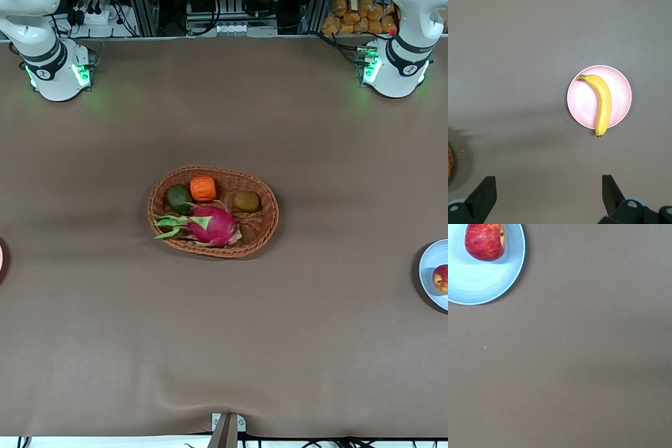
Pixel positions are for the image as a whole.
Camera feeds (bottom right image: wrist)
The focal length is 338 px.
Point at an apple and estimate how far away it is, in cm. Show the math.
Position in the image: (484, 239)
Endpoints: (465, 238), (503, 238)
Span in pixels = 503 - 465 = 38 px
Real span ≈ 6.1 cm
Distance from the camera = focal length × real span / span in pixels = 338 × 6.1 / 38 = 54.3 cm
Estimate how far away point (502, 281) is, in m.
0.601
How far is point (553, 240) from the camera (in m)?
0.595
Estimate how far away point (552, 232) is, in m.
0.593
